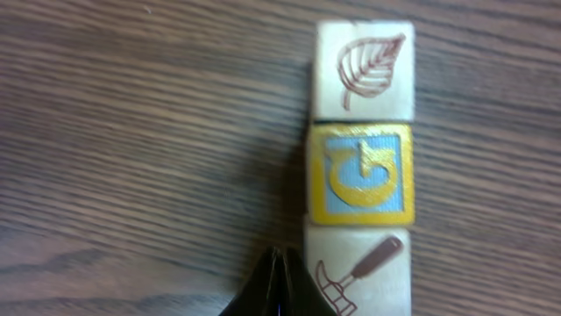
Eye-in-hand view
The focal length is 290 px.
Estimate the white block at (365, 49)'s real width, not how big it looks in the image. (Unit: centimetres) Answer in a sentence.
The width of the white block at (365, 49) is 2.9 cm.
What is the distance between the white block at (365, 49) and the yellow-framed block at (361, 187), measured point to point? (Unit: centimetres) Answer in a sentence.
The 3D distance between the white block at (365, 49) and the yellow-framed block at (361, 187) comes to 4.1 cm.
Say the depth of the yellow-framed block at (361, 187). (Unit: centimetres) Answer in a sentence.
From the lens, the yellow-framed block at (361, 187) is about 8.4 cm away.
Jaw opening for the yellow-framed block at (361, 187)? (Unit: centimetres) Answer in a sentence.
The real width of the yellow-framed block at (361, 187) is roughly 3.0 cm.
